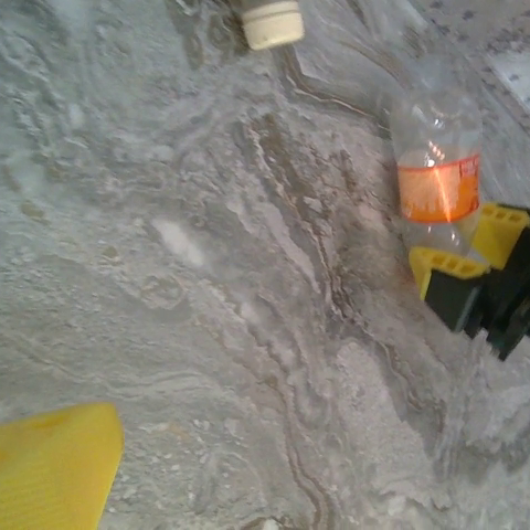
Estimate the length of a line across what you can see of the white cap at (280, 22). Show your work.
True span ≈ 3.2 cm
Endpoints: (244, 30), (302, 18)
Span in pixels = √((302 - 244)² + (30 - 18)²) = 59 px
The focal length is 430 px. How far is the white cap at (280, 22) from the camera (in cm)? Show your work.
Depth = focal length × true span / span in pixels = 430 × 3.2 / 59 = 23.3 cm
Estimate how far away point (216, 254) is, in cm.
23.1
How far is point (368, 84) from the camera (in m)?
0.324
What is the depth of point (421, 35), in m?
0.379
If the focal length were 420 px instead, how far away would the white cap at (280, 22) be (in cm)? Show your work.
Depth = focal length × true span / span in pixels = 420 × 3.2 / 59 = 22.8 cm
